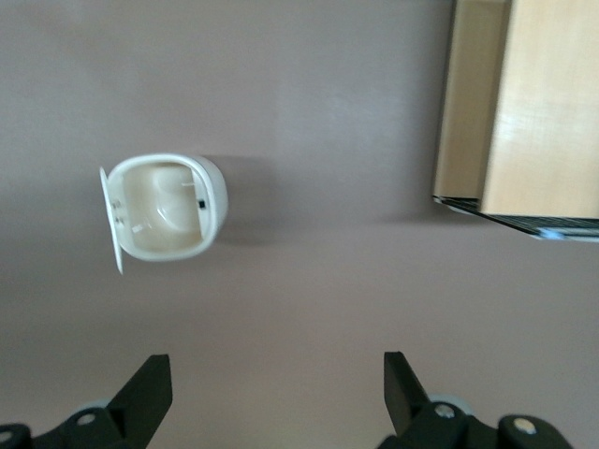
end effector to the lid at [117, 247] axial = 29.9 centimetres
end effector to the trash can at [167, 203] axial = 36.0 centimetres
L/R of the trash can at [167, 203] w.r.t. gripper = left
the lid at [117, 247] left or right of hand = left
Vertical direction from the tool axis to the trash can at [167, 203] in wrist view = up
